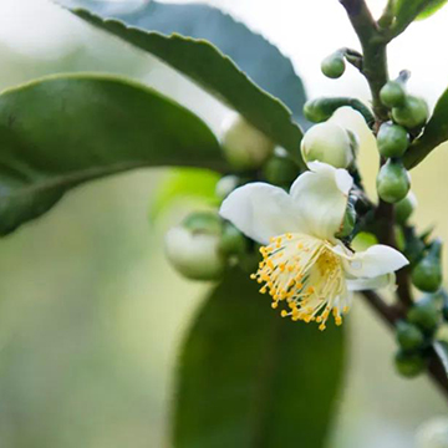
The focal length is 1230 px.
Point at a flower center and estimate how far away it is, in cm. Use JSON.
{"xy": [304, 278], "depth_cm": 17.2}
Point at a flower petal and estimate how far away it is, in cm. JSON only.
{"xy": [261, 212], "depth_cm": 16.0}
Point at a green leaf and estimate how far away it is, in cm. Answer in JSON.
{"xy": [62, 144], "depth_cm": 18.8}
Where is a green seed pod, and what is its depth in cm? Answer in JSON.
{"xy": [197, 248], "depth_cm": 18.8}
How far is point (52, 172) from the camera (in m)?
0.191
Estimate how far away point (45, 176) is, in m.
0.191
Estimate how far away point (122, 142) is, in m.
0.190
